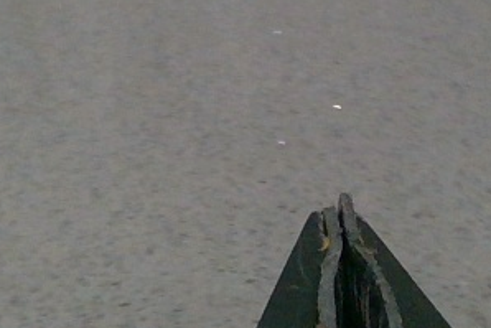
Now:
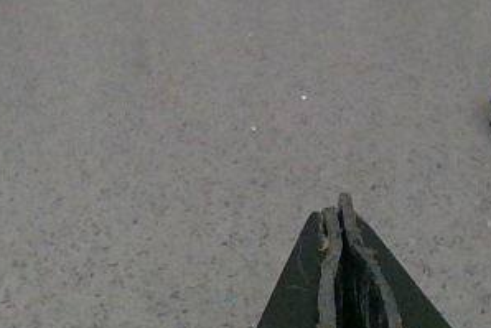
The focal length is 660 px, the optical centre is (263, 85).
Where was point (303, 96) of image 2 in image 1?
[336, 105]
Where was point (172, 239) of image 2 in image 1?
[190, 275]
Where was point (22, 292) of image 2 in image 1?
out of view
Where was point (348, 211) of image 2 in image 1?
on the gripper
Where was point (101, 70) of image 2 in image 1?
[116, 71]
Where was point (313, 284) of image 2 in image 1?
on the gripper
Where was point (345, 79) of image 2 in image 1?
[381, 86]
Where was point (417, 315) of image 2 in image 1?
on the gripper
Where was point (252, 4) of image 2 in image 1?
out of view
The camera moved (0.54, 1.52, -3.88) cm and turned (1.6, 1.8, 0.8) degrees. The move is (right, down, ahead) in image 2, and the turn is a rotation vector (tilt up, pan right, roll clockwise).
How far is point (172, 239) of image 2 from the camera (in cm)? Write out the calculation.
Same point in image 1: (190, 275)
Lens distortion: small
With the camera's turn undone = (190, 275) rotated by (-1.6, -1.8, -0.8) degrees = (171, 297)
Parallax in y = 297 - 239 = 58 px
Pixels from centre = 297 - 85 = 212 px
Depth = (focal length · move down - pixels from centre · move ahead) / parallax = (660 · 1.52 - 212 · (-3.88)) / 58 = (1003.2 - (-822.56)) / 58 = 1825.76 / 58 = 31.5 cm
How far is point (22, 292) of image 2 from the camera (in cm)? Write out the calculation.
Same point in image 1: out of view, so can't triangulate
Estimated depth ≈ 28.6 cm
